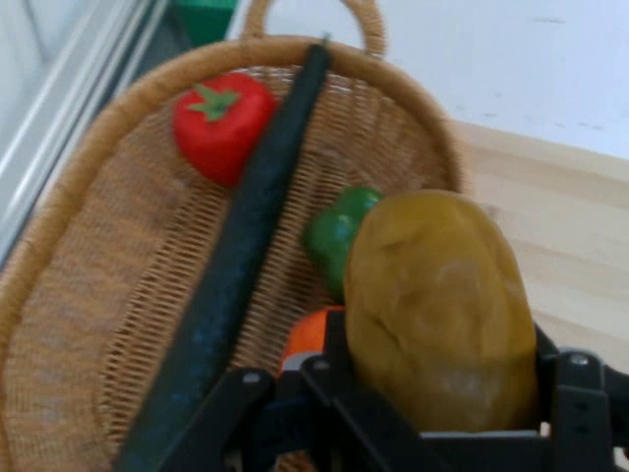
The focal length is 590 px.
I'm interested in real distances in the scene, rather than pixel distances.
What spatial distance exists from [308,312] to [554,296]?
0.537 feet

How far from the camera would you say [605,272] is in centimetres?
40.0

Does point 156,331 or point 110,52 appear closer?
point 156,331

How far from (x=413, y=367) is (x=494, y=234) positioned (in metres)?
0.043

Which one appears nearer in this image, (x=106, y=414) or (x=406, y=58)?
(x=106, y=414)

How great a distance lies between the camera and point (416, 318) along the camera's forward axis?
138 millimetres

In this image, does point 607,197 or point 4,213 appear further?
point 4,213

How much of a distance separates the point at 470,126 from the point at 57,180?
306 mm

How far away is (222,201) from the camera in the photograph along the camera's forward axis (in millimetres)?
446

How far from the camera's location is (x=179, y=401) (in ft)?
1.069

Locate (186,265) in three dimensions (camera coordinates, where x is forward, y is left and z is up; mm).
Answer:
(425, 92, -22)

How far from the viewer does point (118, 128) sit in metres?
0.418

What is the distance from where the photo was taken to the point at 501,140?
18.22 inches

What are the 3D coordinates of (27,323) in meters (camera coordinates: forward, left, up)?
(0.366, 0.176, -0.054)

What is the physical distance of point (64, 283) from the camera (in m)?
0.388

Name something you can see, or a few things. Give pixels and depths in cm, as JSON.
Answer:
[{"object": "wicker basket", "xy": [70, 324], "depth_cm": 38.6}, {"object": "green pepper", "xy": [334, 234], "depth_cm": 33.4}, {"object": "red tomato", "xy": [221, 126], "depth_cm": 39.5}, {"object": "yellowish-brown potato", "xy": [438, 310], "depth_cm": 13.7}, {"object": "orange pepper", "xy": [310, 333], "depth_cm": 32.1}, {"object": "wooden cutting board", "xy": [550, 227], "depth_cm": 42.1}]

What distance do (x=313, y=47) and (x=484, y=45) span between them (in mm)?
184

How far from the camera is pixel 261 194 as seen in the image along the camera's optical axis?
1.251ft
